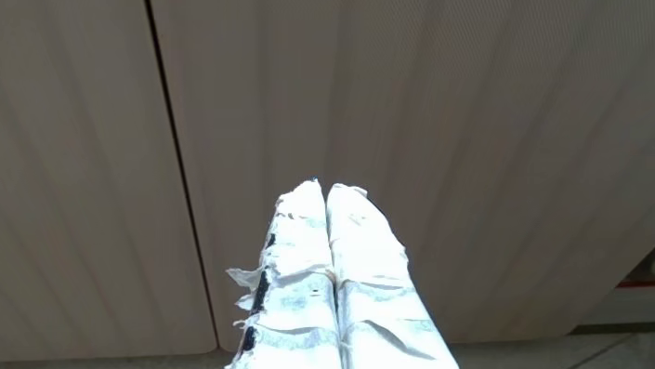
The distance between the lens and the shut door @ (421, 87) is 15in.
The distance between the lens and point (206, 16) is 13in.
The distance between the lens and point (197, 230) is 19in.
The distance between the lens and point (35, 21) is 13in.
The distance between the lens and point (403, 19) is 14in.
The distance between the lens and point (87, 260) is 20in.
